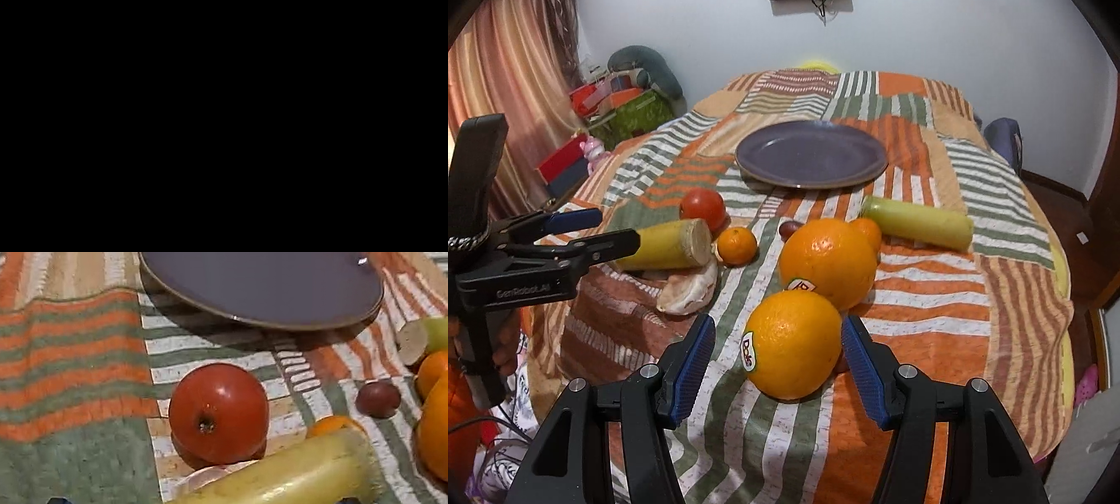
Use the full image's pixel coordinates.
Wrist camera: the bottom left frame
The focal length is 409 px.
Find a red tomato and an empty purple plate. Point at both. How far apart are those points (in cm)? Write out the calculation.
Red tomato: pixel (219, 412), depth ≈ 18.0 cm
Empty purple plate: pixel (261, 269), depth ≈ 31.2 cm
Gap in the image plane ≈ 11.5 cm
Depth gap = 31.2 − 18.0 = 13.2 cm
Straight-line distance = √(gap in the image plane² + depth gap²) = √(11.5² + 13.2²) = 17.5 cm
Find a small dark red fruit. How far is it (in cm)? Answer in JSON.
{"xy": [379, 397], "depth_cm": 21.7}
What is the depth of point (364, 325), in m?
0.273
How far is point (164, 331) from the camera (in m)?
0.265
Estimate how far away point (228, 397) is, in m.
0.182
